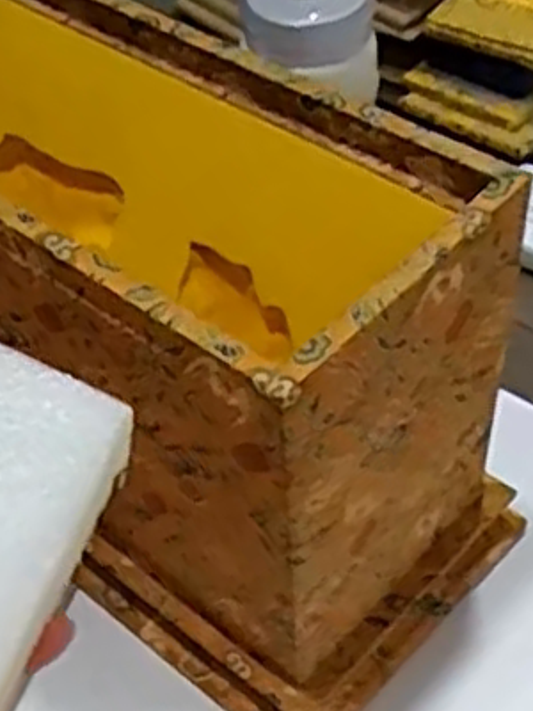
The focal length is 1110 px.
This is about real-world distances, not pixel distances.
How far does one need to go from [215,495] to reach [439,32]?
42.9 cm

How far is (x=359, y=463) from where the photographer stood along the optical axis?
364mm

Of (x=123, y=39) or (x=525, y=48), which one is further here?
(x=525, y=48)

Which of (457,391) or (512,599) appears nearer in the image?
(457,391)

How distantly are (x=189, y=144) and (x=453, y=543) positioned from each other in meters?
0.200

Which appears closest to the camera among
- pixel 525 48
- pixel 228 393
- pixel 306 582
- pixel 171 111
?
pixel 228 393

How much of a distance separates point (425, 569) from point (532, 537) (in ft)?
0.223

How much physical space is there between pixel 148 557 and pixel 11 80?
0.695 ft

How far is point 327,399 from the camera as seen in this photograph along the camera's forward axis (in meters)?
0.324

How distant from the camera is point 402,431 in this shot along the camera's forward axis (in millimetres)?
379

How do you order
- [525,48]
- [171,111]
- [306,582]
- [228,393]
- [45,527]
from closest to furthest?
[45,527]
[228,393]
[306,582]
[171,111]
[525,48]

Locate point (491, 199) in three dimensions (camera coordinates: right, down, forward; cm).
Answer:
(7.0, -4.8, 35.6)

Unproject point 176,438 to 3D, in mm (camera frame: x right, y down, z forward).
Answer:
(-29, 27, 361)

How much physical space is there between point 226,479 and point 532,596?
0.650ft

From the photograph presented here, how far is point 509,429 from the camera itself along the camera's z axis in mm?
520

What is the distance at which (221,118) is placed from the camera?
17.17 inches

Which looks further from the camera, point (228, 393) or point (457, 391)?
point (457, 391)

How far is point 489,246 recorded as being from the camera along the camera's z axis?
0.362 meters

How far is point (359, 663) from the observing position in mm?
448

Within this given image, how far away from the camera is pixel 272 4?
1.968ft

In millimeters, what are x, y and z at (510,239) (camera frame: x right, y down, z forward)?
(81, -38, 374)

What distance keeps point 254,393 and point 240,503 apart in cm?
5.8

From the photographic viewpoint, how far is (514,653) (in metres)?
0.474
